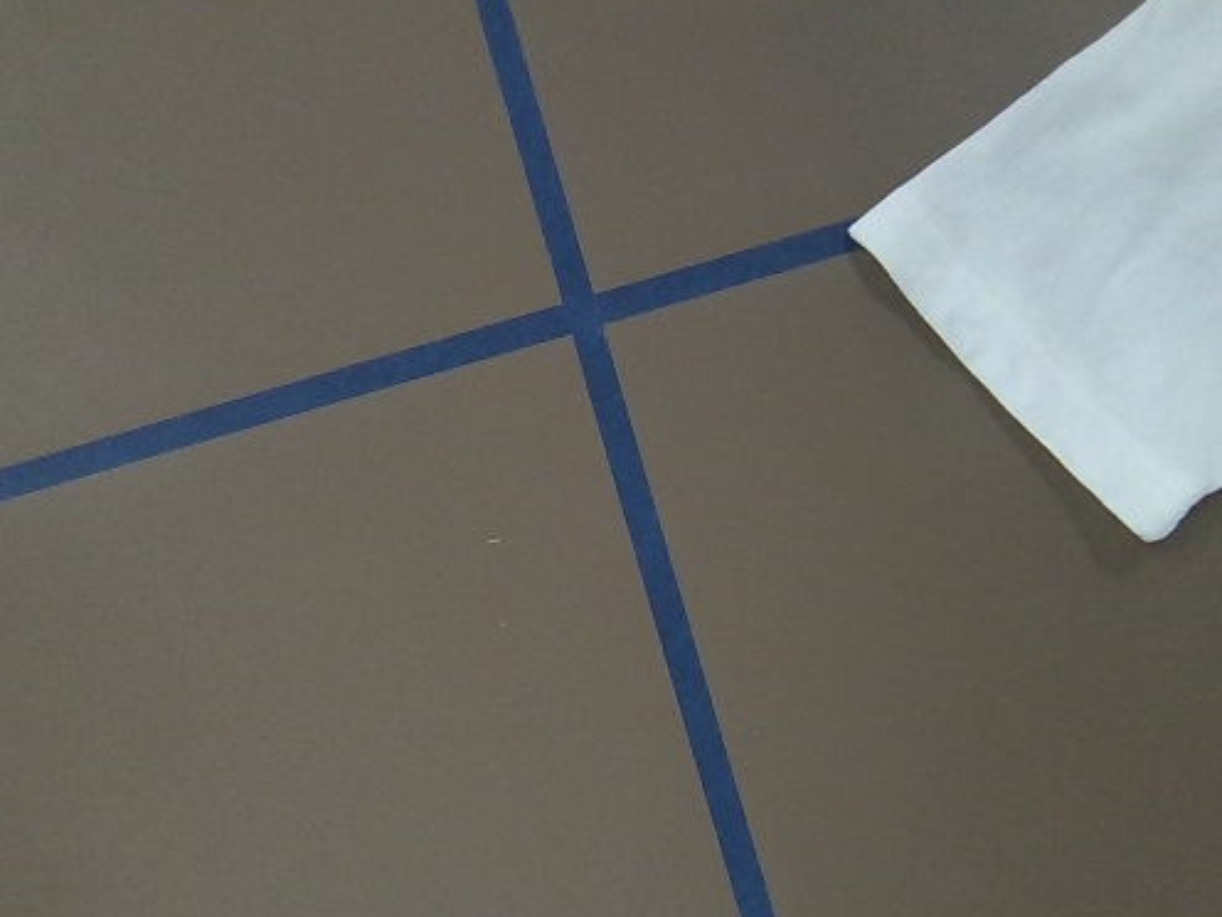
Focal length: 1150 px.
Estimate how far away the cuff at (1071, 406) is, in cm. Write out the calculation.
Real size ≈ 12.9 cm
Endpoints: (878, 205), (1178, 517)
Size in the image = sqrt((1178 - 878)^2 + (517 - 205)^2) = 433 px
Depth = focal length * real size / size in the image = 1150 * 12.9 / 433 = 34.3 cm
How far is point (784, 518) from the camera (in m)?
0.345
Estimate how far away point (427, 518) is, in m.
0.349
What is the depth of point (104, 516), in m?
0.352
